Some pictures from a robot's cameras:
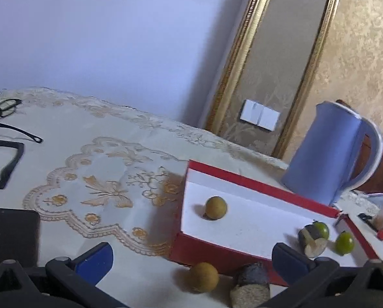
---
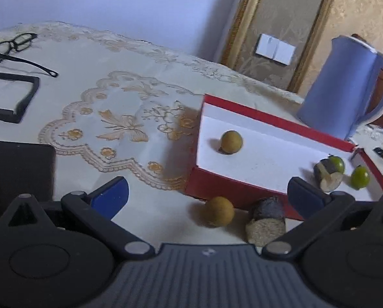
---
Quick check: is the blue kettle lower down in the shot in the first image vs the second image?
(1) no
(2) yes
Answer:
2
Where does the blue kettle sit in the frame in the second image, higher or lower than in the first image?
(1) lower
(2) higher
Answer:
2
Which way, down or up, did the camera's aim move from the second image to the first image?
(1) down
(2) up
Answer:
2
